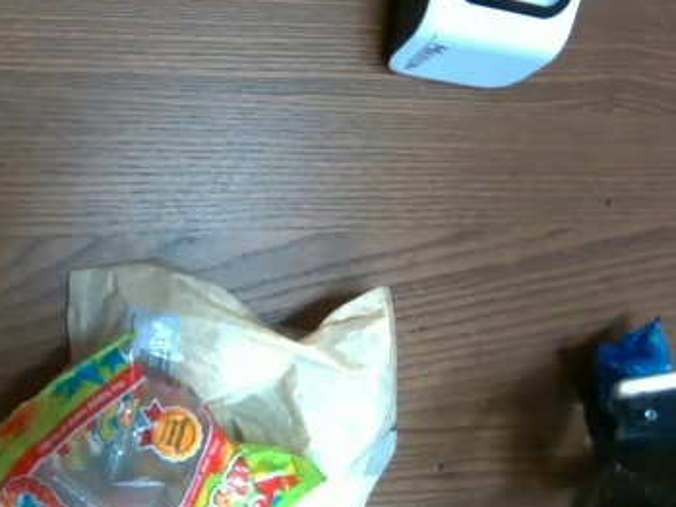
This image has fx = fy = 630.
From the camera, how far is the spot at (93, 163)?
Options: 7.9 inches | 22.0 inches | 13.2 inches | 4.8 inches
13.2 inches
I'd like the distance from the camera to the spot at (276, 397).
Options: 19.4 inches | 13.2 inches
13.2 inches
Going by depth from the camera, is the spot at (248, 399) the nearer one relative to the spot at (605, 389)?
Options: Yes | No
Yes
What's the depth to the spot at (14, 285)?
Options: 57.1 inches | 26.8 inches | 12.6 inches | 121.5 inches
12.6 inches
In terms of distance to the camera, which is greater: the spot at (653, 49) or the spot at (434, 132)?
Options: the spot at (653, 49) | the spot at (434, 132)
the spot at (653, 49)
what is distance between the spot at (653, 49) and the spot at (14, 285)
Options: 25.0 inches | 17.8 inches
17.8 inches
